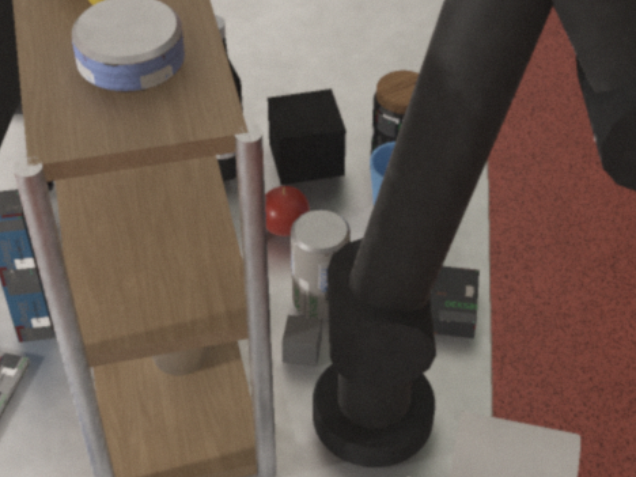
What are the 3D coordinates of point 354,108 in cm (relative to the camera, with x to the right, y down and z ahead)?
(5.0, -18.1, 160.0)

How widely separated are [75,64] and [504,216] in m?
1.774

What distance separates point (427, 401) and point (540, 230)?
1388 millimetres

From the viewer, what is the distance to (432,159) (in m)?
0.926

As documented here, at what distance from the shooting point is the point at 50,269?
2.954 feet

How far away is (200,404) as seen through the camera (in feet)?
4.078

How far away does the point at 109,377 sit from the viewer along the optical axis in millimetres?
1267

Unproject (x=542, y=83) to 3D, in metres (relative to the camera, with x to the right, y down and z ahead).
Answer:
(0.564, -0.388, 2.890)

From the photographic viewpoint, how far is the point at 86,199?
1132 millimetres

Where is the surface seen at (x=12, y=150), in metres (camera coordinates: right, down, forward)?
(-0.407, -0.118, 1.539)

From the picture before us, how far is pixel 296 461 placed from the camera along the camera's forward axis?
3.989 ft

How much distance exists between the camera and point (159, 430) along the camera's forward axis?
4.004 feet

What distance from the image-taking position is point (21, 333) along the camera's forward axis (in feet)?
4.294

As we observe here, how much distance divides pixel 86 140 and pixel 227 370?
0.480 metres

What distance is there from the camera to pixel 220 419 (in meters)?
1.230

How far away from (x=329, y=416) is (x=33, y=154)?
1.631ft
